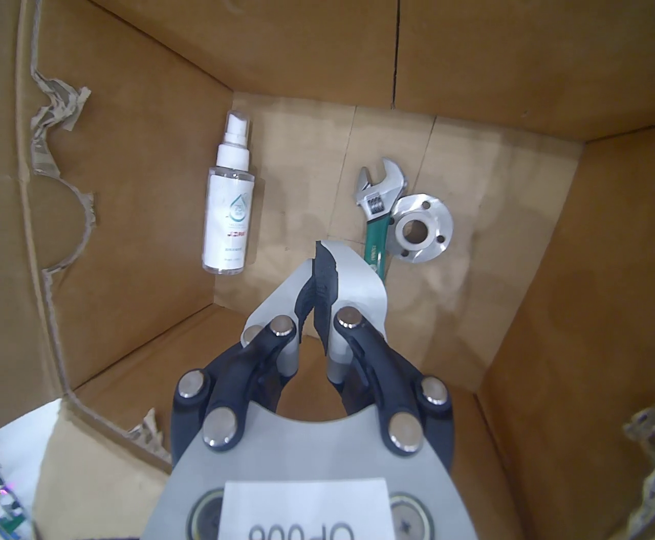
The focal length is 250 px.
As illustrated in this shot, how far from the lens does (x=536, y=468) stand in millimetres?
136

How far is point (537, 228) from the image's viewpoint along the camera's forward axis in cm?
18.0

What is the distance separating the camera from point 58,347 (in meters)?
0.13

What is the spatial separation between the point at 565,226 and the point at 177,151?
288mm

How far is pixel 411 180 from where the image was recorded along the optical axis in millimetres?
196

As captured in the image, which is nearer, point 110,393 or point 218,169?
point 110,393

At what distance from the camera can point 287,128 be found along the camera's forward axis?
0.21 m

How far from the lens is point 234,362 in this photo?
0.240 feet

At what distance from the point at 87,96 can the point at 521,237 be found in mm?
290

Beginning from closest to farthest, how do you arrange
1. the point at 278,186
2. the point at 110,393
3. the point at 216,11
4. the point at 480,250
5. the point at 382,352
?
the point at 382,352
the point at 216,11
the point at 110,393
the point at 480,250
the point at 278,186

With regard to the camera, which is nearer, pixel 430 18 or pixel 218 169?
pixel 430 18

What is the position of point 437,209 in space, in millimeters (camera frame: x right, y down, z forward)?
(91, -43, 188)

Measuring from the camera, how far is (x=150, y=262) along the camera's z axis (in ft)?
0.60

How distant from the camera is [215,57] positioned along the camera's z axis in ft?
0.49

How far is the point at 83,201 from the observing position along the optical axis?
12.8 centimetres

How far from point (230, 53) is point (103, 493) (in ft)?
0.86

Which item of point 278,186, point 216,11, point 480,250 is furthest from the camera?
point 278,186

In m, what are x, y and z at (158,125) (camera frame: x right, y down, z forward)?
(-0.107, -0.093, 0.157)

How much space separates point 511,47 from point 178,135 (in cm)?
19.9

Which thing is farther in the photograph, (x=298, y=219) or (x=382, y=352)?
(x=298, y=219)

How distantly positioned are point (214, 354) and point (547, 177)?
0.982 feet

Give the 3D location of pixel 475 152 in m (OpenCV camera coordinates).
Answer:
(0.117, -0.085, 0.179)

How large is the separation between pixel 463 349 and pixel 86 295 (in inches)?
11.36
